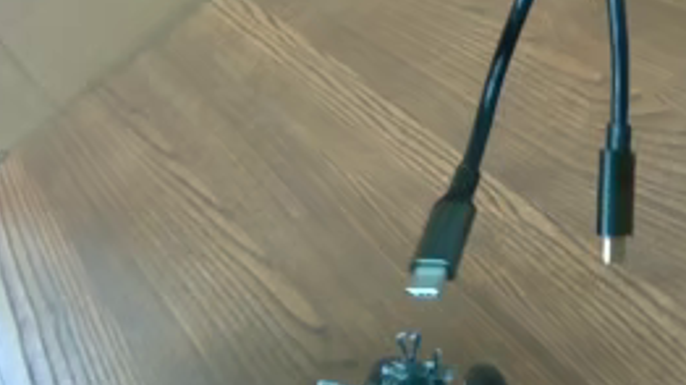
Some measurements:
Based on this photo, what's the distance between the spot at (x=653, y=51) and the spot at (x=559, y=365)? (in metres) 0.268 m.
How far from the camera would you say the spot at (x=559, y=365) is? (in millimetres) 528 mm.
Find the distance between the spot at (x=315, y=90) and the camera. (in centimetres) 78.7 cm.
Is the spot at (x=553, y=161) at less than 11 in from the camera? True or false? False.
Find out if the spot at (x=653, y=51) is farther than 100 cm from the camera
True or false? False.
